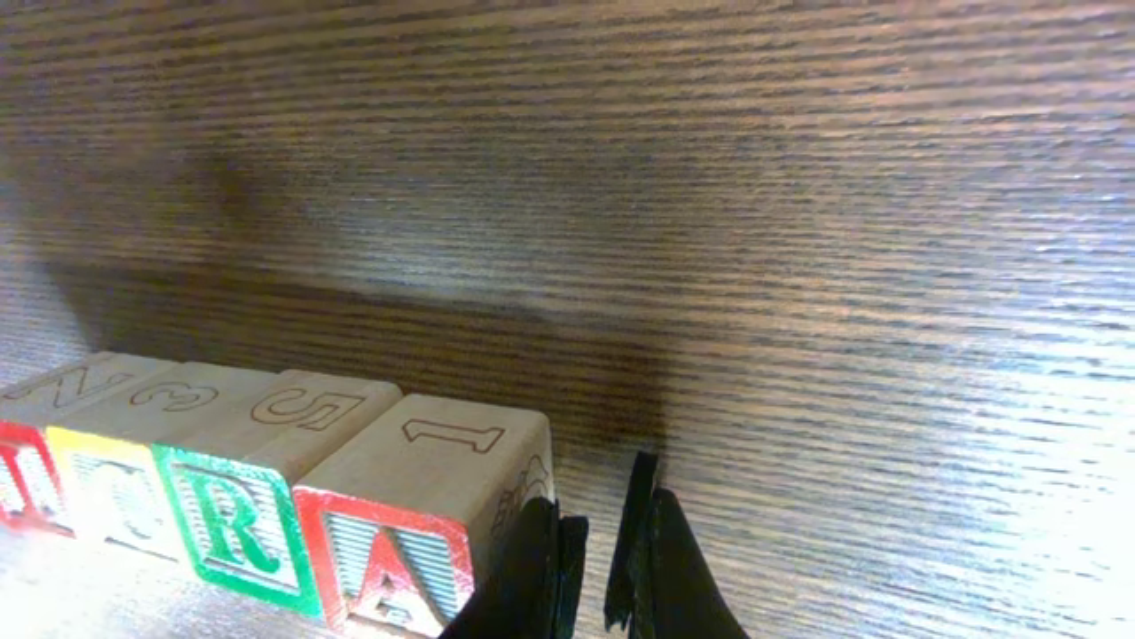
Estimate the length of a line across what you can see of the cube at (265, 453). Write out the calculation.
Physical size ≈ 4.1 cm
Edges: (219, 582), (296, 371)
Size in the image = √((296 − 219)² + (582 − 371)²) = 225 px
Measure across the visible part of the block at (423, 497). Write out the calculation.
Physical size ≈ 4.4 cm
Edges: (323, 607), (505, 408)
Size in the image = √((505 − 323)² + (607 − 408)²) = 270 px
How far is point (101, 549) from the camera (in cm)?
11.6
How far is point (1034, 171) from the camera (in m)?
0.067
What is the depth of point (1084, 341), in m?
0.071
